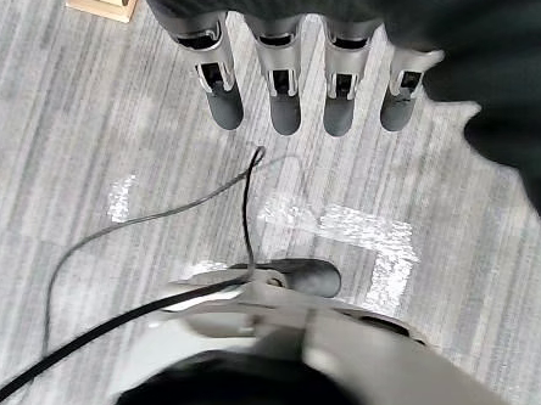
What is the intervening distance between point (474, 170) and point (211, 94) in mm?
541

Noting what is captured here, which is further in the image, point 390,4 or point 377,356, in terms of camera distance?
point 377,356

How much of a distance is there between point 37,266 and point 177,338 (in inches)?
23.38

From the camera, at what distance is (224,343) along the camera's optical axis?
14.9 centimetres

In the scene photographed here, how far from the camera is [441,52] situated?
6.1 centimetres

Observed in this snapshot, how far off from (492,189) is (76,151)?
0.675m

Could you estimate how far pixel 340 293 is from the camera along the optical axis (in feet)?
1.939

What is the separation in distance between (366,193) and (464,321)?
25.1 centimetres

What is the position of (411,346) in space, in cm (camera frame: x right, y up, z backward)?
(5.3, -5.3, -13.6)

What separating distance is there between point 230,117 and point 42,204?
592 mm

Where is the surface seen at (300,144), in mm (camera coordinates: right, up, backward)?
(50, 96, -596)

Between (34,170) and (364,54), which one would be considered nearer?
(364,54)

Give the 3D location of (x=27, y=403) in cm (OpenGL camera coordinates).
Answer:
(-38.2, -31.8, -64.6)

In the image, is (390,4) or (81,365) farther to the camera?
(81,365)

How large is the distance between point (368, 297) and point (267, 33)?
525 millimetres

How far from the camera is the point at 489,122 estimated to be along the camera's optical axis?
0.061m

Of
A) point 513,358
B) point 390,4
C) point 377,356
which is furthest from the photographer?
point 513,358

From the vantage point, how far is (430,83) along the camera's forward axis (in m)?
0.066

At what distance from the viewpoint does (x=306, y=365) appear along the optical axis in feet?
0.427

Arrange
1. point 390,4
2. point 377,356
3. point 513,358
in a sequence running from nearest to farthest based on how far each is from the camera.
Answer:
point 390,4 < point 377,356 < point 513,358

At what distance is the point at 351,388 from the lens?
0.115m

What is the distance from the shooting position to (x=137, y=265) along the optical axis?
62.7cm

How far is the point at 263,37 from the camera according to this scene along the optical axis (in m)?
0.129
